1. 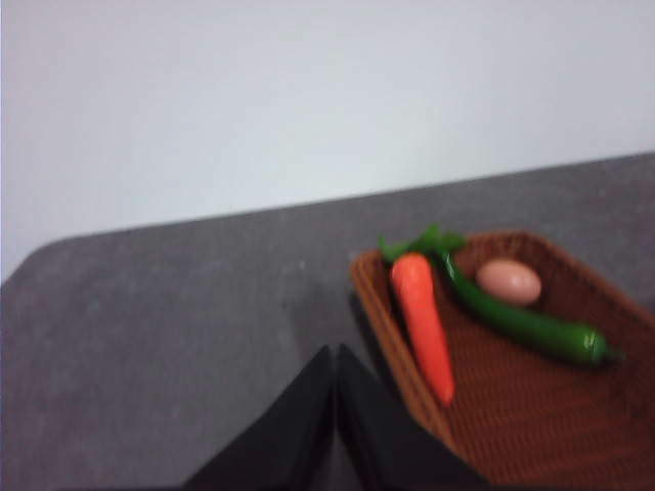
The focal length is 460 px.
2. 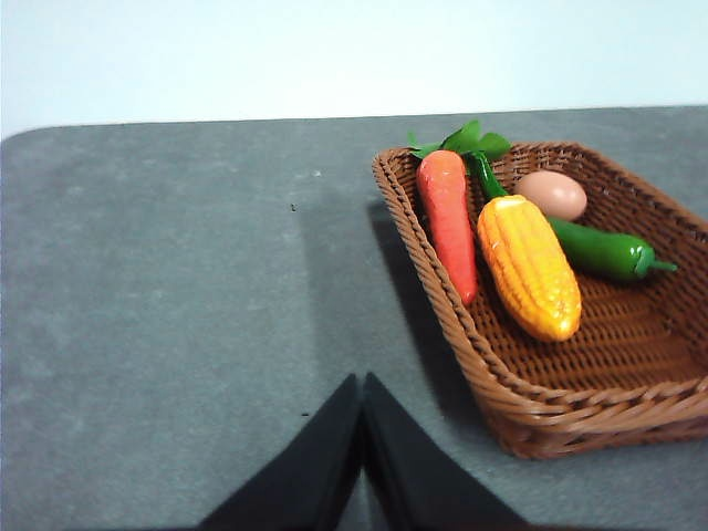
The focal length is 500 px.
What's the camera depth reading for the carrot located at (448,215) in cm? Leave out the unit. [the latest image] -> 36.6
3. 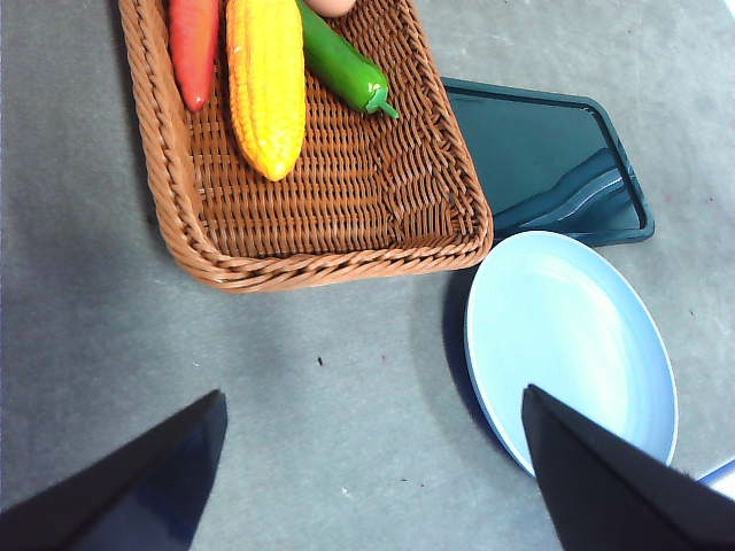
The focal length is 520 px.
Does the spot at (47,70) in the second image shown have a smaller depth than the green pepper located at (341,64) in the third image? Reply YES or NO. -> NO
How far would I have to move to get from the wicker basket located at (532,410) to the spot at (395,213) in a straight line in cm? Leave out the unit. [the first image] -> 40.1
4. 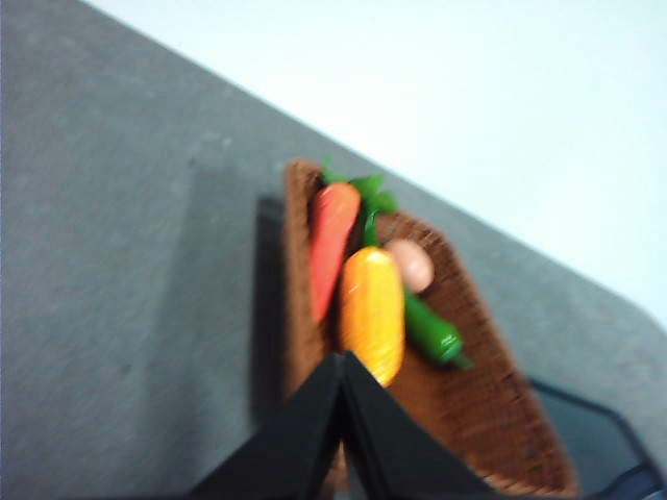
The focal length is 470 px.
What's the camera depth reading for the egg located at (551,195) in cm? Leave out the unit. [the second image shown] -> 40.6
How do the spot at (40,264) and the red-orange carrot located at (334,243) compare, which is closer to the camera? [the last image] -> spot at (40,264)
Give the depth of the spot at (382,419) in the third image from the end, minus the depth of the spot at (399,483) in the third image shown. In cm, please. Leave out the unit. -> -21.2
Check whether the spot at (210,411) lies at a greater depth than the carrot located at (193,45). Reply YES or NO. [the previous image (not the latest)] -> NO
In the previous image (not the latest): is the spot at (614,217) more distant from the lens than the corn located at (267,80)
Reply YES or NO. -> YES
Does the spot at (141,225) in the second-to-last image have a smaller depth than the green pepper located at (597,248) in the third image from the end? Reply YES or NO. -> YES
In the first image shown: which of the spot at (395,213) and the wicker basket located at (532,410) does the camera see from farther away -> spot at (395,213)
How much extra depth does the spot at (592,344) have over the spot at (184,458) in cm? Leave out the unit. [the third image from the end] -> 5.6
